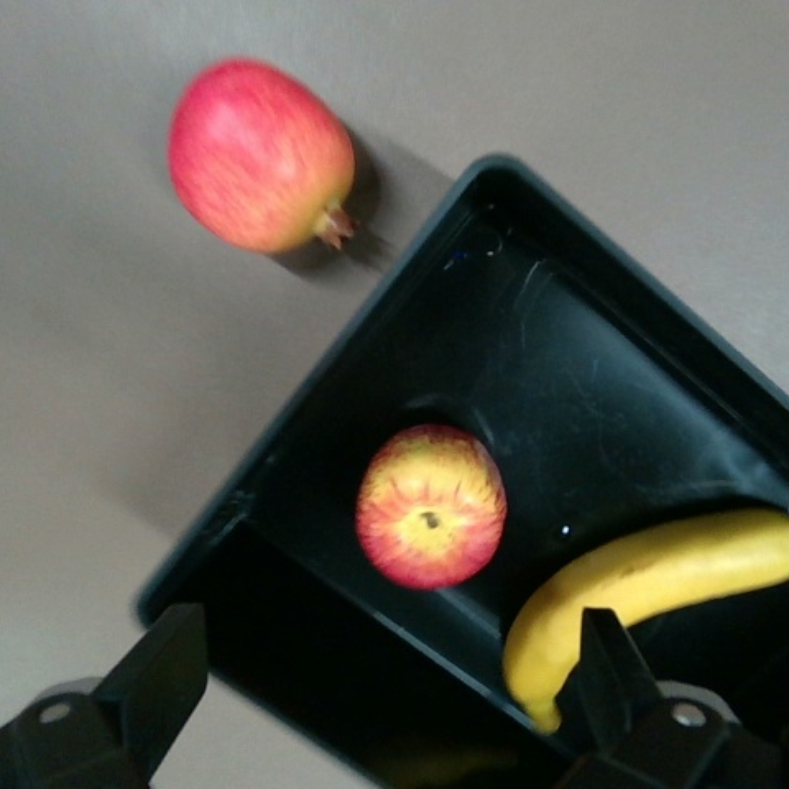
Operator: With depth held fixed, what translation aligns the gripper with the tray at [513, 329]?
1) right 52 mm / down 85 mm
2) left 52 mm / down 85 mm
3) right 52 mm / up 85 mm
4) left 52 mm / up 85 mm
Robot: 3
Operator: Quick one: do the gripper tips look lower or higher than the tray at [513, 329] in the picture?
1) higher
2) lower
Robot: 2
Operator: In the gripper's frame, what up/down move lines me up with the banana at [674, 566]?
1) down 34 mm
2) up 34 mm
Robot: 1
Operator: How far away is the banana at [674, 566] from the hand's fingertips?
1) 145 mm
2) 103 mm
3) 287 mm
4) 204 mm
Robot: 4
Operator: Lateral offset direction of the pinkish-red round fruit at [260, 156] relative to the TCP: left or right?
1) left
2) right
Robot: 1
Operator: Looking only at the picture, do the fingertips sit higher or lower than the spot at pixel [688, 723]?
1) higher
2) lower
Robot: 1
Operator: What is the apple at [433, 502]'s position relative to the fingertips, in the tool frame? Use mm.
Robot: right 10 mm / up 7 mm / forward 121 mm
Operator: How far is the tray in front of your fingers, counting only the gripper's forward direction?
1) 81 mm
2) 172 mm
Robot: 2
